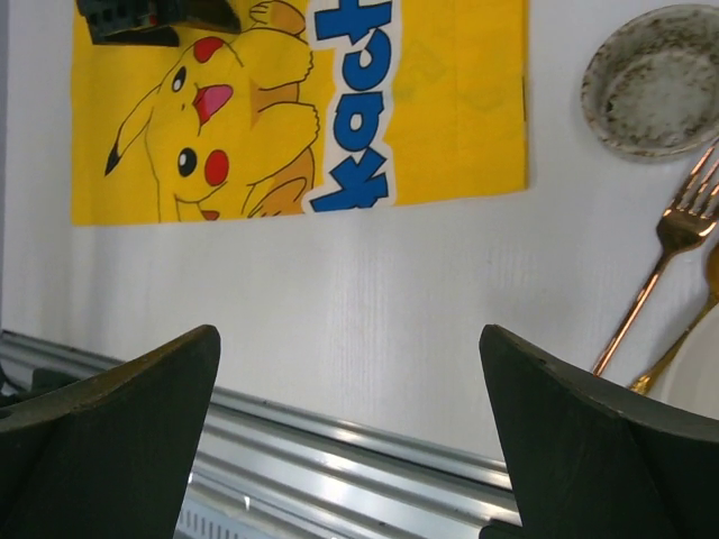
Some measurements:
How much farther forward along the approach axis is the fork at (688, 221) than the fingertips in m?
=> 0.09 metres.
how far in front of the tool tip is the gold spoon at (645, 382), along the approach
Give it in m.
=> 0.03 metres.
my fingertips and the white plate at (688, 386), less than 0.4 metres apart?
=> Yes.
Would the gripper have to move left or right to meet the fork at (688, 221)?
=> Right.
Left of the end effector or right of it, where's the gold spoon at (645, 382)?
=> Right.
